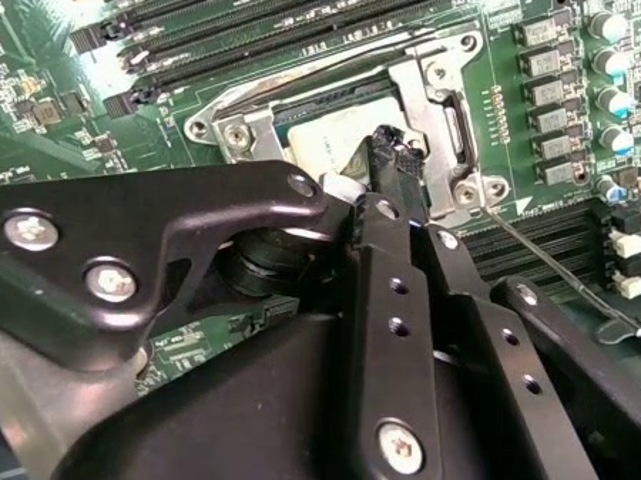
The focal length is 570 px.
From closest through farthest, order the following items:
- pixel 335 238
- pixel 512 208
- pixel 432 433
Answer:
pixel 432 433
pixel 335 238
pixel 512 208

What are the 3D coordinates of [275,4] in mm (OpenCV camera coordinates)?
(-14, -72, 169)

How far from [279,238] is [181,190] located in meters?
0.023

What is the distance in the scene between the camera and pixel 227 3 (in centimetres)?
16.8

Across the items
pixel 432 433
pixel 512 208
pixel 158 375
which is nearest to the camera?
pixel 432 433

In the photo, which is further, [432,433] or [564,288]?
[564,288]

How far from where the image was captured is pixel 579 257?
21.9cm

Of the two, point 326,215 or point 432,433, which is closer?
point 432,433

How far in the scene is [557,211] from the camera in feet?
0.695

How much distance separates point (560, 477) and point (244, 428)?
40 mm

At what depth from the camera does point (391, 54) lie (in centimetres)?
17.9

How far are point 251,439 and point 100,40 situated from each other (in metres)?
0.133

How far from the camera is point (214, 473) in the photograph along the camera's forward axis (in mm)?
63

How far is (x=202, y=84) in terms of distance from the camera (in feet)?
0.599

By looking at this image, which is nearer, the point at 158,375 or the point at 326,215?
the point at 326,215

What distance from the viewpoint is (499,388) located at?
0.280ft

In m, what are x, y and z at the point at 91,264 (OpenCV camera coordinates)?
(-0.030, 0.003, 0.075)

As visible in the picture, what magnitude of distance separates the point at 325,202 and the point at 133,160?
10.5 cm

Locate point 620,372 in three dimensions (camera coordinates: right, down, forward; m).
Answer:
(0.057, 0.025, 0.106)

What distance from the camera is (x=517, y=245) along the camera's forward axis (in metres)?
0.218

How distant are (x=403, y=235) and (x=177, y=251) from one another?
0.051m

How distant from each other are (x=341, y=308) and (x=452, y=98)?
114mm

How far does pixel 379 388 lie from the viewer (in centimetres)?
7.4
